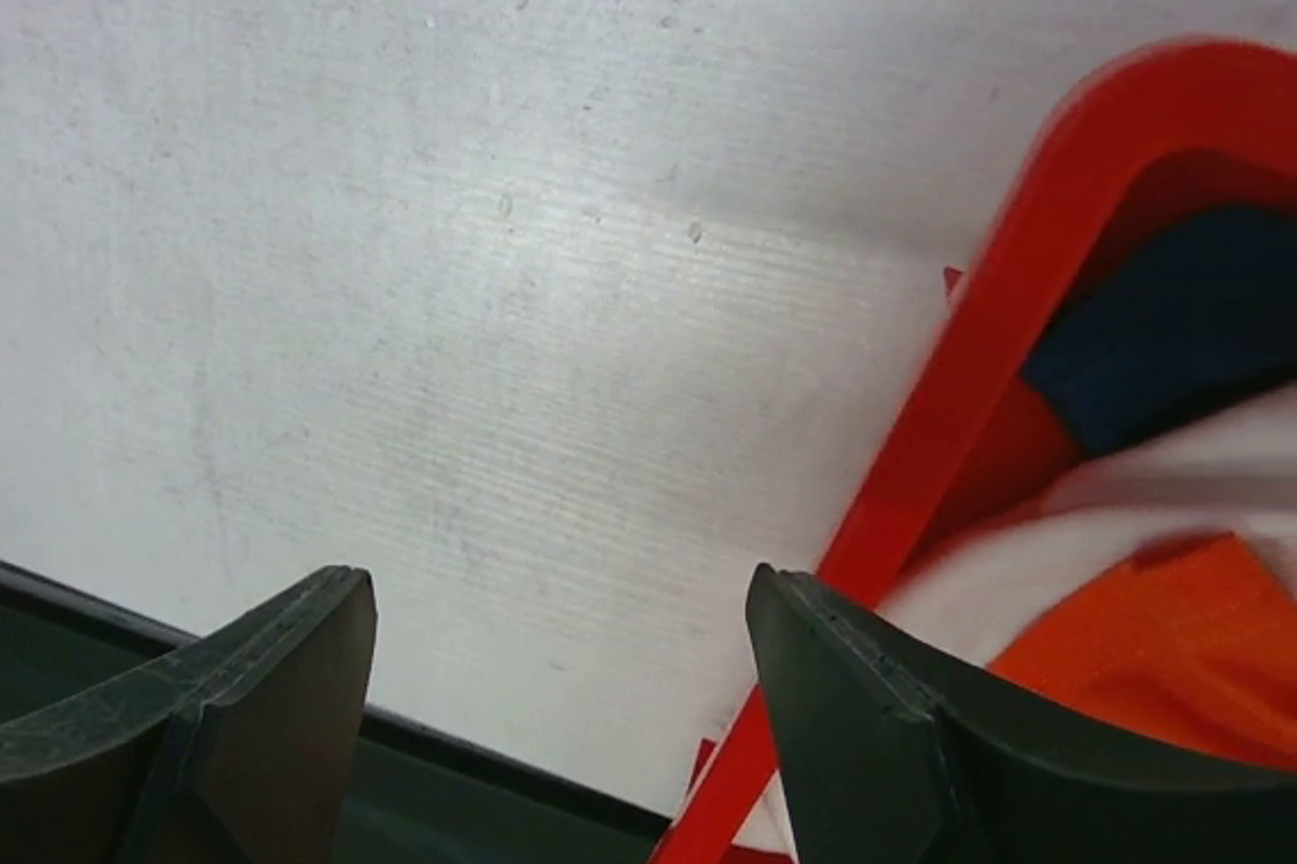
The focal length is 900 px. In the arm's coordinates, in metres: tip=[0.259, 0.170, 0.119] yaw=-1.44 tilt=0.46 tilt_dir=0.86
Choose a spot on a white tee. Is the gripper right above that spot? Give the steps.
White tee: pixel (1115, 520)
Spot straight below the gripper: (688, 323)
Gap right in the picture ≈ 0.104 m
Gap up in the picture ≈ -0.016 m
Picture right, in the arm's axes = (cos(yaw), sin(yaw)) = (cos(-1.44), sin(-1.44)) = (0.130, -0.991)
Picture up, in the arm's axes = (-sin(yaw), cos(yaw)) = (0.991, 0.130)
Move = gap right × picture right + gap up × picture up = 0.104 × (0.130, -0.991) + (-0.016) × (0.991, 0.130) = (-0.002, -0.105) m
Target = tip + move = (0.259, 0.170) + (-0.002, -0.105) = (0.257, 0.065) m
Distance to move = √((-0.002)² + (-0.105)²) = 0.105 m
Lined up (within 0.02 m)? 0.105 ≥ 0.02, so no
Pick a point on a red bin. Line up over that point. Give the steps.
Red bin: pixel (979, 375)
Spot straight below the gripper: (688, 323)
Gap right in the picture ≈ 0.064 m
Gap up in the picture ≈ 0.028 m (measured in the arm's xy plane; from this camera angle, the point appears below the landing spot)
Picture right, in the arm's axes = (cos(yaw), sin(yaw)) = (cos(-1.44), sin(-1.44)) = (0.130, -0.991)
Picture up, in the arm's axes = (-sin(yaw), cos(yaw)) = (0.991, 0.130)
Move = gap right × picture right + gap up × picture up = 0.064 × (0.130, -0.991) + 0.028 × (0.991, 0.130) = (0.036, -0.060) m
Target = tip + move = (0.259, 0.170) + (0.036, -0.060) = (0.295, 0.110) m
Distance to move = √(0.036² + (-0.060)²) = 0.070 m
Lined up before moving (within 0.02 m)? 0.070 ≥ 0.02, so no
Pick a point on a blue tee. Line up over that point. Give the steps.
Blue tee: pixel (1172, 318)
Spot straight below the gripper: (688, 323)
Gap right in the picture ≈ 0.108 m
Gap up in the picture ≈ 0.023 m
Picture right, in the arm's axes = (cos(yaw), sin(yaw)) = (cos(-1.44), sin(-1.44)) = (0.130, -0.991)
Picture up, in the arm's axes = (-sin(yaw), cos(yaw)) = (0.991, 0.130)
Move = gap right × picture right + gap up × picture up = 0.108 × (0.130, -0.991) + 0.023 × (0.991, 0.130) = (0.037, -0.104) m
Target = tip + move = (0.259, 0.170) + (0.037, -0.104) = (0.296, 0.066) m
Distance to move = √(0.037² + (-0.104)²) = 0.110 m
Lined up before moving (within 0.02 m)? 0.110 ≥ 0.02, so no
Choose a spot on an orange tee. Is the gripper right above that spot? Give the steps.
Orange tee: pixel (1184, 628)
Spot straight below the gripper: (688, 323)
Gap right in the picture ≈ 0.116 m
Gap up in the picture ≈ -0.027 m
Picture right, in the arm's axes = (cos(yaw), sin(yaw)) = (cos(-1.44), sin(-1.44)) = (0.130, -0.991)
Picture up, in the arm's axes = (-sin(yaw), cos(yaw)) = (0.991, 0.130)
Move = gap right × picture right + gap up × picture up = 0.116 × (0.130, -0.991) + (-0.027) × (0.991, 0.130) = (-0.012, -0.118) m
Target = tip + move = (0.259, 0.170) + (-0.012, -0.118) = (0.247, 0.052) m
Distance to move = √((-0.012)² + (-0.118)²) = 0.119 m
Lined up (within 0.02 m)? 0.119 ≥ 0.02, so no
